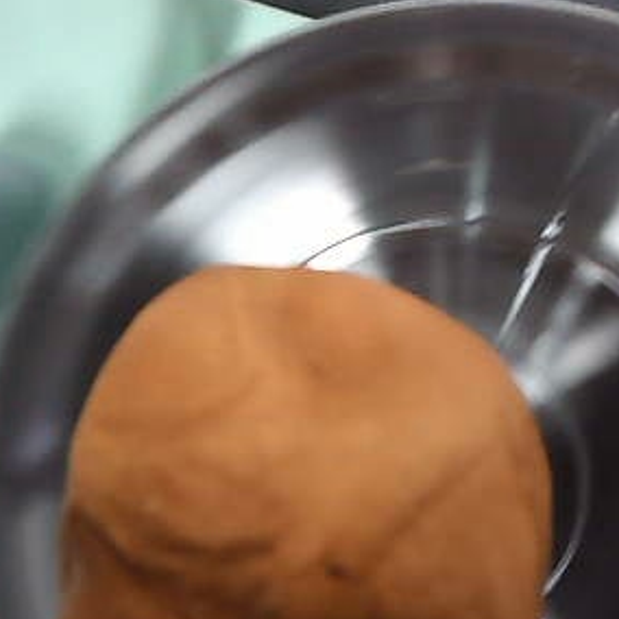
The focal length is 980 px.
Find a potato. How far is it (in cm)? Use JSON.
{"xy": [299, 598], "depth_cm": 7.8}
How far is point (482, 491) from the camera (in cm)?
8.2
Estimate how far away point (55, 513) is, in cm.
16.6
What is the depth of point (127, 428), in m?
0.084
